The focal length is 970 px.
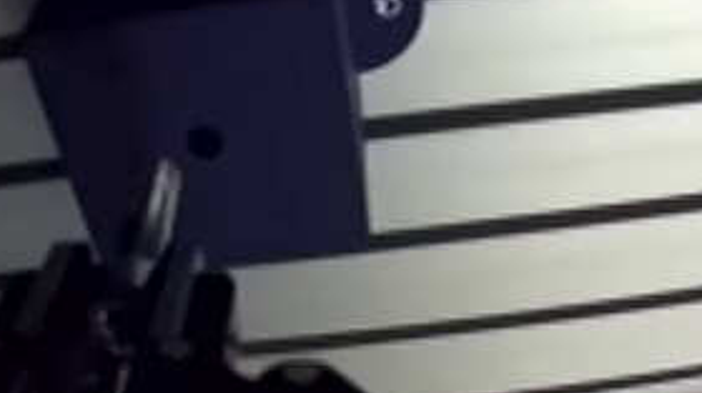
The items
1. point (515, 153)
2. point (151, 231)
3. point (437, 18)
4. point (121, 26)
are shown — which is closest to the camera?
point (151, 231)

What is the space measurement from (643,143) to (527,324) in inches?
3.74

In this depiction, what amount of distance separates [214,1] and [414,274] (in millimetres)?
174

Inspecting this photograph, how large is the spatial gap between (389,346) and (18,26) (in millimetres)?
193

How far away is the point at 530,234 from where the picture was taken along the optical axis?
13.83 inches

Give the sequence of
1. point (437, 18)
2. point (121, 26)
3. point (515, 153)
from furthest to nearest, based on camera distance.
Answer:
point (515, 153) → point (437, 18) → point (121, 26)

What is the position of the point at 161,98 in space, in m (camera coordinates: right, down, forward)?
(-0.045, -0.023, 0.226)

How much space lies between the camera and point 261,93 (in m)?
0.23

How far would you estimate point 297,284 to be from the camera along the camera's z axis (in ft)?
1.19

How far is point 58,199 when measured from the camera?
1.102ft

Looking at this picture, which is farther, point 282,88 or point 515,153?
point 515,153

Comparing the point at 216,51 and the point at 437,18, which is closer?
the point at 216,51

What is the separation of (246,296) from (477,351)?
9.9cm

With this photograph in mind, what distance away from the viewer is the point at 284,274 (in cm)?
35.9

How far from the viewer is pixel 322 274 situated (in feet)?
1.18

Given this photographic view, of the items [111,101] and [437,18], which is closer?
[111,101]

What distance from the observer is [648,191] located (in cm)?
34.0

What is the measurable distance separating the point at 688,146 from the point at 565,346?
0.350 feet

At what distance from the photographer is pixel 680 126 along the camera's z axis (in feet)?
1.06

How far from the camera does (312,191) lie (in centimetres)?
24.5

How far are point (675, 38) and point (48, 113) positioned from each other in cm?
19.7

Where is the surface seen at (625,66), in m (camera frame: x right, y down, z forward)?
(0.091, -0.043, 0.306)

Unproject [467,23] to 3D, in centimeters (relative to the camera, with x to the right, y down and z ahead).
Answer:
(3.6, -5.4, 29.5)
